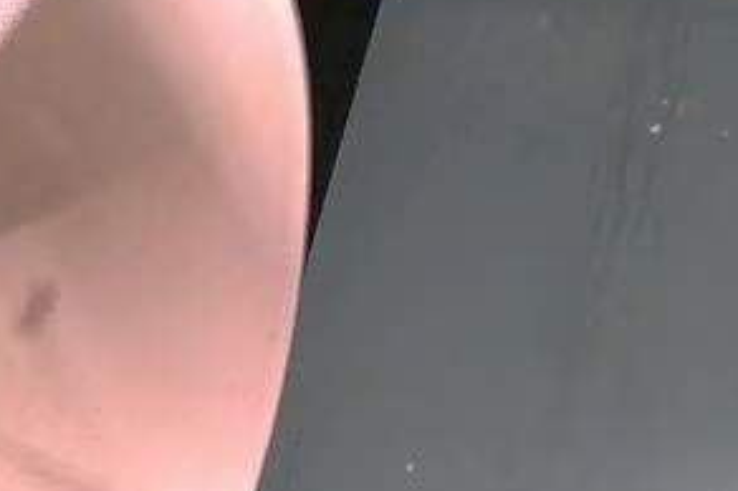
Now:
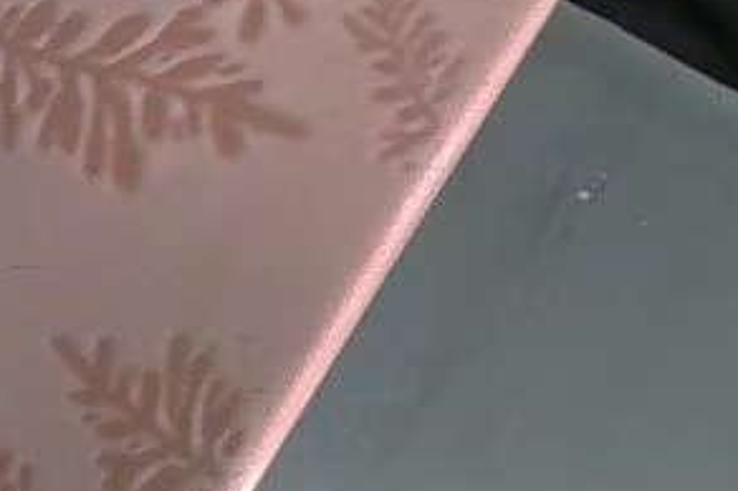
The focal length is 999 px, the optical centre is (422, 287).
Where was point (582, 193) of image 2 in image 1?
[653, 127]
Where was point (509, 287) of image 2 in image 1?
[614, 243]
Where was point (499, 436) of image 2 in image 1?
[656, 391]
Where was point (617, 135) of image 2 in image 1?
[668, 56]
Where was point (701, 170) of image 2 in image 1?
out of view
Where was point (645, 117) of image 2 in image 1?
[690, 28]
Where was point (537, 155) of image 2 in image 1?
[595, 107]
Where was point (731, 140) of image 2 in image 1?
out of view
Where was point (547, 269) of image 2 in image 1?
[645, 212]
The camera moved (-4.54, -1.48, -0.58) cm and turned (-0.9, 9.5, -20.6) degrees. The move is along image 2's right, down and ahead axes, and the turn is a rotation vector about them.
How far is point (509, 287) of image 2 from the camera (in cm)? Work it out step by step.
Same point in image 1: (614, 243)
Lens distortion: small
Without the rotation = (614, 243) rotated by (0.9, -9.5, 20.6) degrees = (455, 268)
Disparity in x = 455 − 509 = -54 px
Pixels from centre = 455 − 422 = 33 px
Depth = (focal length × move right − pixels from centre × move ahead) / disparity = (999 × (-4.54) − 33 × (-0.58)) / (-54) = (-4535.46 − (-19.14)) / (-54) = -4516.32 / (-54) = 83.6 cm
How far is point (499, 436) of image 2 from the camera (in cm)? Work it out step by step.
Same point in image 1: (656, 391)
Lens distortion: small
Without the rotation = (656, 391) rotated by (0.9, -9.5, 20.6) degrees = (442, 418)
Disparity in x = 442 − 499 = -57 px
Pixels from centre = 442 − 422 = 20 px
Depth = (focal length × move right − pixels from centre × move ahead) / disparity = (999 × (-4.54) − 20 × (-0.58)) / (-57) = (-4535.46 − (-11.6)) / (-57) = -4523.86 / (-57) = 79.4 cm
